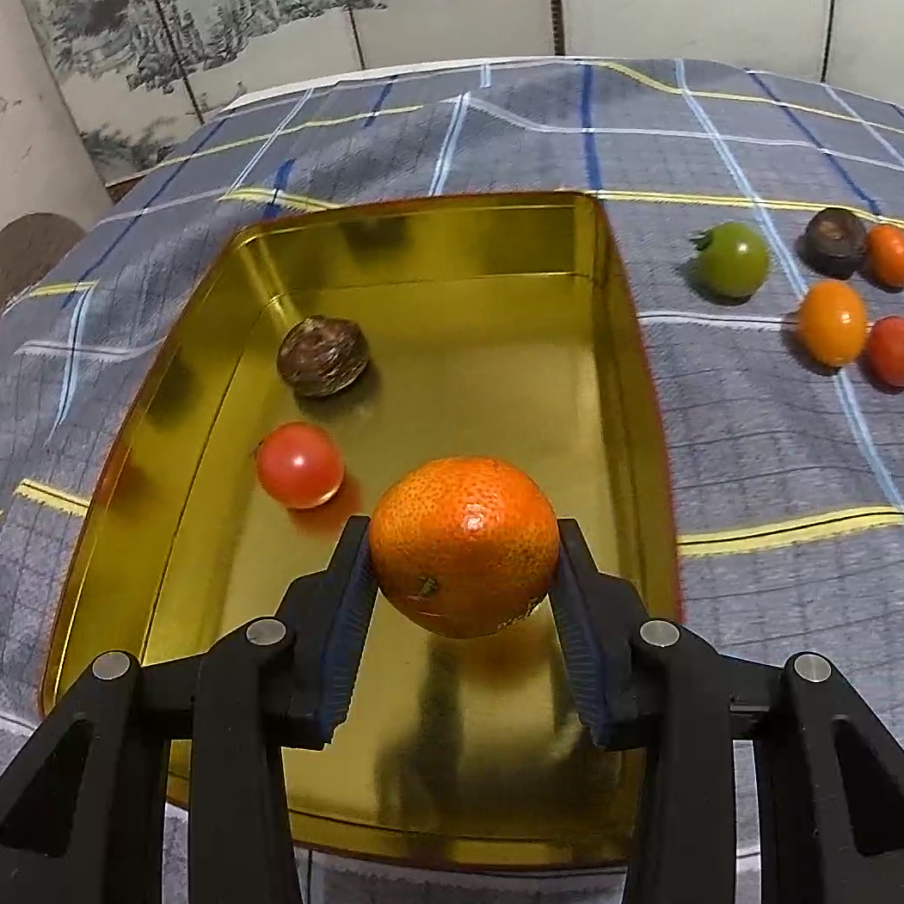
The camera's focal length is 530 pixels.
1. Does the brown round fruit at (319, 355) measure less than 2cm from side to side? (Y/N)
N
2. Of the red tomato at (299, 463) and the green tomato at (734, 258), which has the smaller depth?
red tomato
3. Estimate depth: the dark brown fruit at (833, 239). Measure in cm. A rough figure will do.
22
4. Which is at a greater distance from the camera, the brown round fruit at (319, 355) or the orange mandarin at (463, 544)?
brown round fruit
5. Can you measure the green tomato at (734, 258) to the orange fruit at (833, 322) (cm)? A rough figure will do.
5
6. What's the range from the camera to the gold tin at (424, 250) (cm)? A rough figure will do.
25
